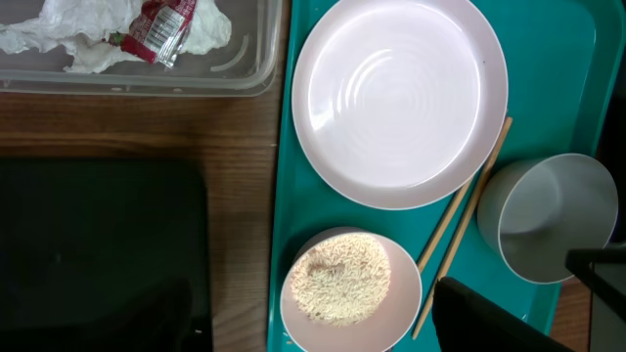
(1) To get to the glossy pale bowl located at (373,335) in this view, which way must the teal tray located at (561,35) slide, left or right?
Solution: left
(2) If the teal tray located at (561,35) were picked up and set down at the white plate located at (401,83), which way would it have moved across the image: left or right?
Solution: left
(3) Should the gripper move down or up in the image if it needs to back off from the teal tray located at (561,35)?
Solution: down
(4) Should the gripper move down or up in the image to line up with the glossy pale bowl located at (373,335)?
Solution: down
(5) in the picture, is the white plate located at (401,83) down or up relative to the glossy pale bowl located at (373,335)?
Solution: up
